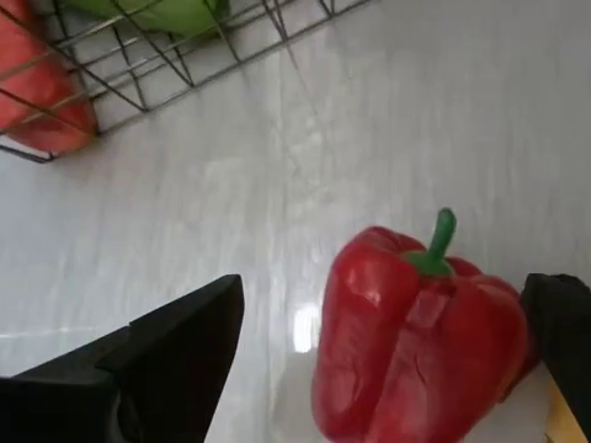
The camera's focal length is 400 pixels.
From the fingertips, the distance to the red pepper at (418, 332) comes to 1.5 centimetres.
